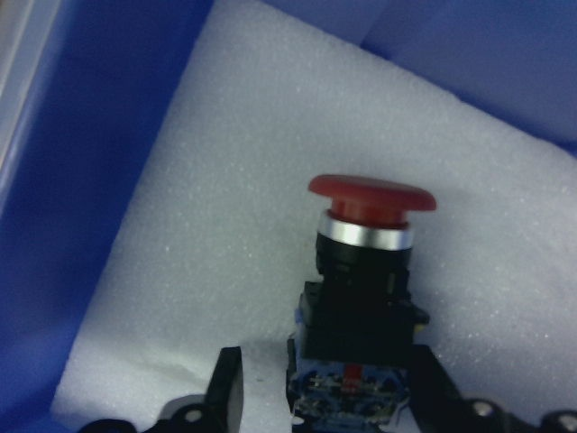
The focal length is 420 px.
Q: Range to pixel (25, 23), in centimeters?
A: Somewhere near 10.2 cm.
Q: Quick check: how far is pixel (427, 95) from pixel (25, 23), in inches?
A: Around 4.7 in.
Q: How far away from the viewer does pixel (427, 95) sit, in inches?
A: About 5.6 in.
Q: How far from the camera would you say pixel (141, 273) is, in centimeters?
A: The camera is 15.1 cm from pixel (141, 273).
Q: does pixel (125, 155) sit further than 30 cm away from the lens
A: no
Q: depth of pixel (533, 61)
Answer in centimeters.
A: Approximately 10.0 cm.
